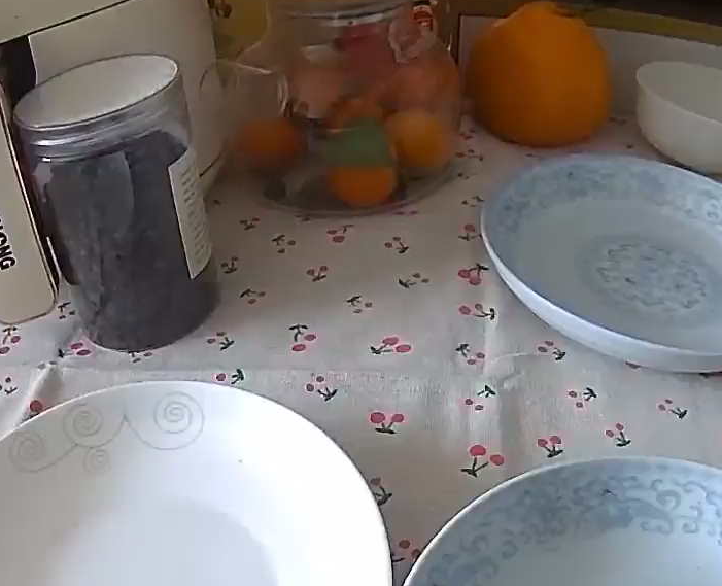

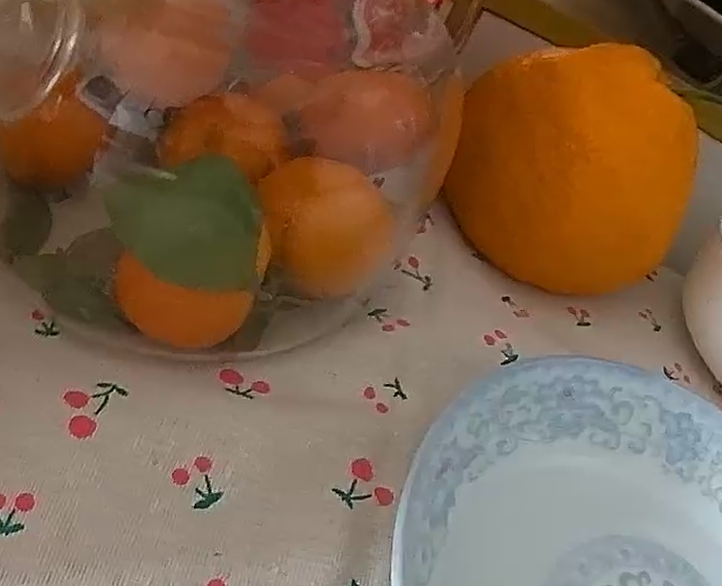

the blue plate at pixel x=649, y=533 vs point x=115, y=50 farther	the blue plate at pixel x=649, y=533
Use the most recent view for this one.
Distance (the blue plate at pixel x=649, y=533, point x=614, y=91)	14.7 cm
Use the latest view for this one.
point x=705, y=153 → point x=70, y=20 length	29.6 cm
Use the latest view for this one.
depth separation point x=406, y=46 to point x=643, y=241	7.1 cm
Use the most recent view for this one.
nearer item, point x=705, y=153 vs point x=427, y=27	point x=427, y=27
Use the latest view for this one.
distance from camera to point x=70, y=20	14.9 cm
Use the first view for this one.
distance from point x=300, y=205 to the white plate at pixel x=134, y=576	24.3 cm
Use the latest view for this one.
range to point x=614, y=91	24.8 cm
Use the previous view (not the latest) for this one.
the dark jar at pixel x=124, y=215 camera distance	31.5 cm
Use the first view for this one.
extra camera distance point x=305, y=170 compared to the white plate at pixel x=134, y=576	17.6 cm
